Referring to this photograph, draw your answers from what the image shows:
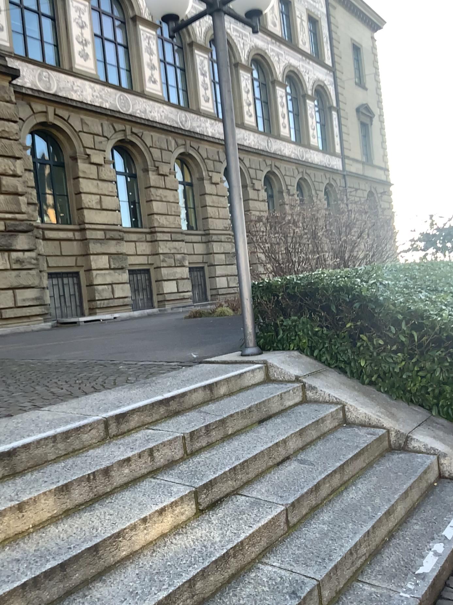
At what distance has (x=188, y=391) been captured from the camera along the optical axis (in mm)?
3658

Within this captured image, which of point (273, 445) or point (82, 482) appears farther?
point (273, 445)

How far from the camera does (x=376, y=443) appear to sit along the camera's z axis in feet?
11.8

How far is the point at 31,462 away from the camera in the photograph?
8.53 ft

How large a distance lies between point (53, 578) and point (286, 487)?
1303mm

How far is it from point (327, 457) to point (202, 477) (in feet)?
2.94

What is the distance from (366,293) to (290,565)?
104 inches

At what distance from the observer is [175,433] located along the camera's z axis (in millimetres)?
3106

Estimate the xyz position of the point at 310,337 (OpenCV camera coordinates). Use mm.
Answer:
(768, 321, 4797)

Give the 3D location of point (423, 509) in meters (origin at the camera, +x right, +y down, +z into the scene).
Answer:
(1.15, 1.21, 3.08)

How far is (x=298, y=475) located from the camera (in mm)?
3016

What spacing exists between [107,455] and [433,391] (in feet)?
8.66

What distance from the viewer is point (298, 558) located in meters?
2.39

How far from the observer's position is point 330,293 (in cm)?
472

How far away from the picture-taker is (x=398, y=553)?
104 inches

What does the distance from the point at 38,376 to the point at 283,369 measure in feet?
6.76

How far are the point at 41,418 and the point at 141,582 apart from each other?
1293mm

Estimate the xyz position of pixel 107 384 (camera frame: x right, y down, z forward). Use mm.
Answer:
(-921, 631, 4054)

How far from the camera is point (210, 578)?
220cm
